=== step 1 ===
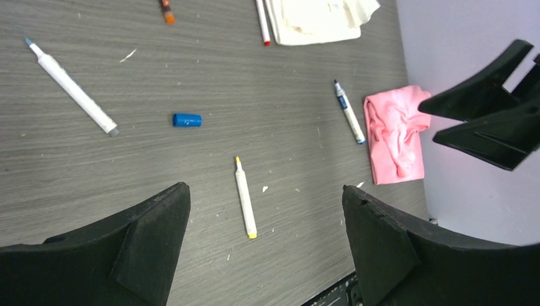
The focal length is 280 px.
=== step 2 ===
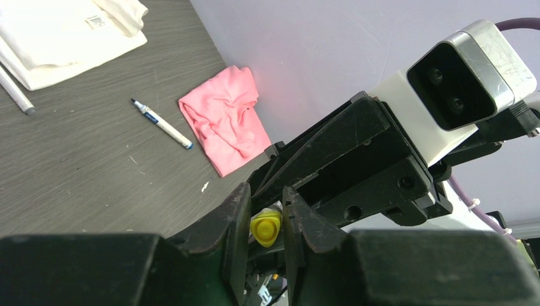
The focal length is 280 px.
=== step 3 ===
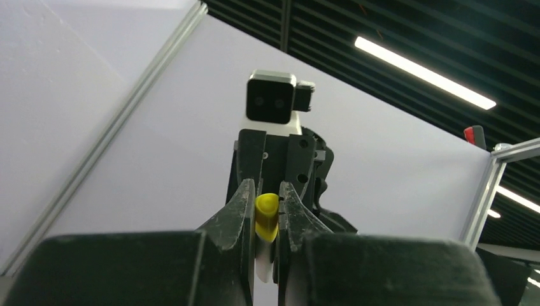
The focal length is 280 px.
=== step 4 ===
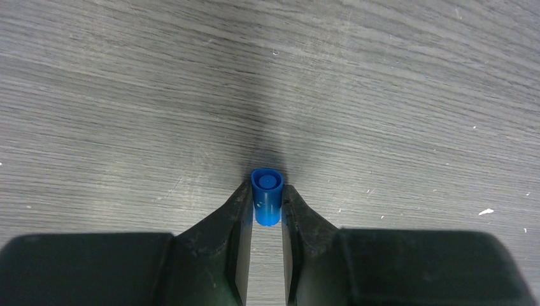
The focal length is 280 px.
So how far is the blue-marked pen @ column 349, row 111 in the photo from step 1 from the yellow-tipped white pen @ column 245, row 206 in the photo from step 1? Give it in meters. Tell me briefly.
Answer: About 0.285 m apart.
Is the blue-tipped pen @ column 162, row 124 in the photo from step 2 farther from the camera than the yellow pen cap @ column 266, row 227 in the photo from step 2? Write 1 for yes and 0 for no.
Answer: 1
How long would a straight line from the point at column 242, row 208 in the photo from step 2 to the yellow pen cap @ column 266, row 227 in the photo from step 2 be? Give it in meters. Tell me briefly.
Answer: It comes to 0.016 m.
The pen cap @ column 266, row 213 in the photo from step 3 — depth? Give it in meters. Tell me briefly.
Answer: I'd estimate 0.117 m.
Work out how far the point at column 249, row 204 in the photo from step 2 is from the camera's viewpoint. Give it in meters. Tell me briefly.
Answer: About 0.134 m.
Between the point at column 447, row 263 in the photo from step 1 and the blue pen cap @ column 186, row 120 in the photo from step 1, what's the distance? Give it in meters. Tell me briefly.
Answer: About 0.306 m.
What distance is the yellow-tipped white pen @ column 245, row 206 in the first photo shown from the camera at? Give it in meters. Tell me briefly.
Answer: Depth: 0.374 m.
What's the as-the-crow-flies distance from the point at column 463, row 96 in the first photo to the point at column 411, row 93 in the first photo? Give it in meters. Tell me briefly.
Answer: Just about 0.359 m.
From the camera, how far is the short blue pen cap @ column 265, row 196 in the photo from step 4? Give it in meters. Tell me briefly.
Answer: About 0.134 m.
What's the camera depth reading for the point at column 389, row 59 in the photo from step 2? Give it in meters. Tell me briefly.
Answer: It's 0.604 m away.
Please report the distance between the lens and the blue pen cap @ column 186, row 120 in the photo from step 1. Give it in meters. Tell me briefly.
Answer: It's about 0.325 m away.
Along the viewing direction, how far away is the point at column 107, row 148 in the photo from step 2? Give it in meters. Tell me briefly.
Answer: That's 0.429 m.
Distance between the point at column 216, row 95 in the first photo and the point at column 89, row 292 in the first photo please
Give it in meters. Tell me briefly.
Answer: I'd say 0.325 m.
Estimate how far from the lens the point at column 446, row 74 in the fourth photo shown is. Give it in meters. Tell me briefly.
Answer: 0.117 m from the camera.
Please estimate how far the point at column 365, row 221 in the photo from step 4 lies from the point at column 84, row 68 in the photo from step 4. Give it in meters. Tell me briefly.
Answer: It's about 0.179 m.
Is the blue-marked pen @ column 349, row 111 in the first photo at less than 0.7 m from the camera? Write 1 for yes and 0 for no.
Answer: 1
